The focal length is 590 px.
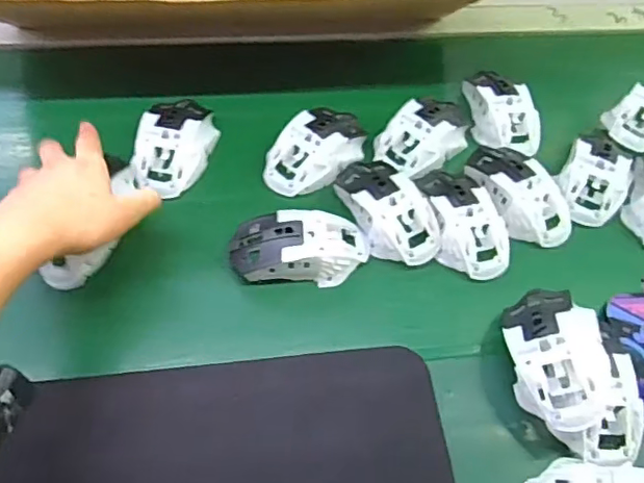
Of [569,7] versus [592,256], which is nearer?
[592,256]

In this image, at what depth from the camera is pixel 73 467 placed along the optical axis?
0.399 metres

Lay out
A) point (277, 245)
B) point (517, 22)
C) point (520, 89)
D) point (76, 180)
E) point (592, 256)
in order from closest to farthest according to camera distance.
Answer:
point (76, 180)
point (277, 245)
point (592, 256)
point (520, 89)
point (517, 22)

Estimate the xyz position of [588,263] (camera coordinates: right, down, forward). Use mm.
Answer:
(238, 20, 524)

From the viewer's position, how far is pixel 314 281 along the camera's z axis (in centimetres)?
49.5

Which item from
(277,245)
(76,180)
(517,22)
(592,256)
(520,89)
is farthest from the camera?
(517,22)

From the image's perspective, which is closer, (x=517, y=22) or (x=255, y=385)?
(x=255, y=385)

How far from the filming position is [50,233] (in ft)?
1.210

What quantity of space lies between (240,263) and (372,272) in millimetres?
113

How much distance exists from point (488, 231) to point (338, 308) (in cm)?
14.8

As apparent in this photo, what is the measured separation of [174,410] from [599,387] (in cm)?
30.4

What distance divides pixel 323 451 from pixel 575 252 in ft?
0.945

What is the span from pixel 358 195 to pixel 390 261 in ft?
0.215

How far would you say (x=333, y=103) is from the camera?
0.634m

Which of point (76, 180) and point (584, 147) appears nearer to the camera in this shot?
point (76, 180)

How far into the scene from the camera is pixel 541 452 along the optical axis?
429mm

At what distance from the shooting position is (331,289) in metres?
0.496

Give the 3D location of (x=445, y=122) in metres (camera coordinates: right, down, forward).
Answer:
(0.121, -0.117, 0.576)

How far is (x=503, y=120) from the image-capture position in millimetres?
594

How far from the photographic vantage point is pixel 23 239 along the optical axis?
354mm

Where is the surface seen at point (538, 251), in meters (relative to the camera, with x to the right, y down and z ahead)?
(0.195, 0.009, 0.530)

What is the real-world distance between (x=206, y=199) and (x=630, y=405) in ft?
1.249

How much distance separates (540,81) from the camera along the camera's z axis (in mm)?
730
